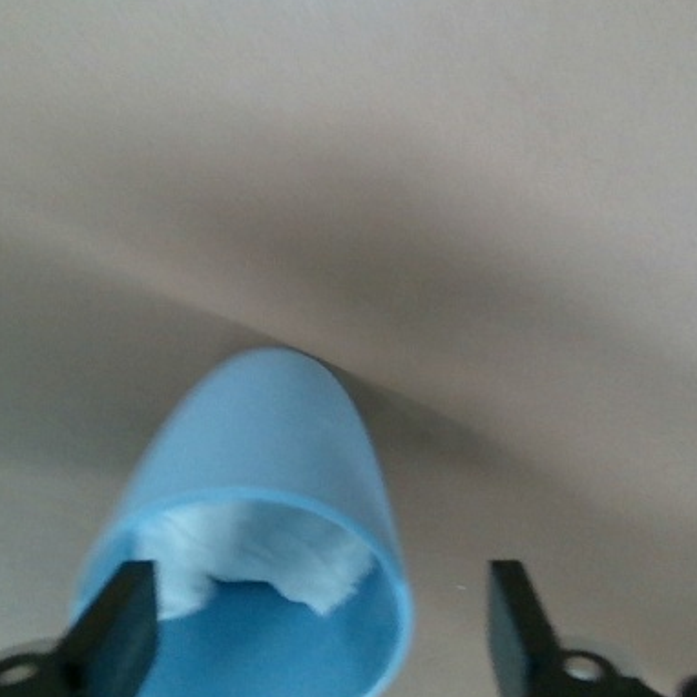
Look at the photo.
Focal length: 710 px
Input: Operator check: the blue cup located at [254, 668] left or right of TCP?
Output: It's left for the blue cup located at [254, 668].
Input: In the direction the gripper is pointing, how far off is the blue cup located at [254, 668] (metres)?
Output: Around 0.022 m forward.
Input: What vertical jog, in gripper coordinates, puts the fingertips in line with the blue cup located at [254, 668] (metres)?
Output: It's 0.033 m down in the gripper's frame.
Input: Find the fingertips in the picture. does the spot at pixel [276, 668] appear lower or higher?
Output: In the picture, the spot at pixel [276, 668] appears lower than the fingertips.
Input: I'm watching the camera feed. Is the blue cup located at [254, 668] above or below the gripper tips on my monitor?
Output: In the image, the blue cup located at [254, 668] is below the gripper tips.
